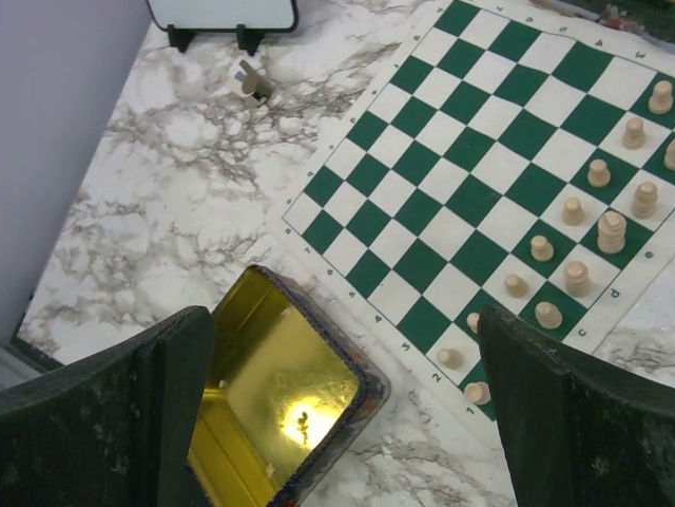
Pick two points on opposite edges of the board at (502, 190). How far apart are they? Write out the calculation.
Real size ≈ 33.2 cm
Opposite edges: (376, 335), (635, 38)
Size in pixels = sqrt((635 - 376)^2 + (335 - 38)^2) = 394 px
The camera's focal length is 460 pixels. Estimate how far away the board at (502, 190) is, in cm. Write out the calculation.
Depth = focal length * real size / size in pixels = 460 * 33.2 / 394 = 38.8 cm
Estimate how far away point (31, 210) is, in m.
0.713
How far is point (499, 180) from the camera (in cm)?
40.0
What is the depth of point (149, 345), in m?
0.106
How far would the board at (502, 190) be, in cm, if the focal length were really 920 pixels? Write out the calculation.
Depth = focal length * real size / size in pixels = 920 * 33.2 / 394 = 77.5 cm
